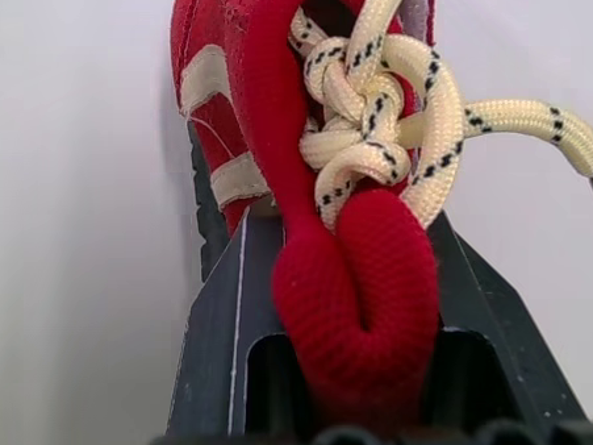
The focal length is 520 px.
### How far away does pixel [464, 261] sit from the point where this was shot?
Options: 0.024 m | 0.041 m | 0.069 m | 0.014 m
0.069 m

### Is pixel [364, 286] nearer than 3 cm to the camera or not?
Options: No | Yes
No

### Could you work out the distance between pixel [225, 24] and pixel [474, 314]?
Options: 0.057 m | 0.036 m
0.057 m

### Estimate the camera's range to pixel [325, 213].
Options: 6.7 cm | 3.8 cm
6.7 cm

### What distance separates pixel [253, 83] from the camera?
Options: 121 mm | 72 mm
72 mm

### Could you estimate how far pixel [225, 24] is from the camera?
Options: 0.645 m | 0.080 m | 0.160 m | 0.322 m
0.080 m

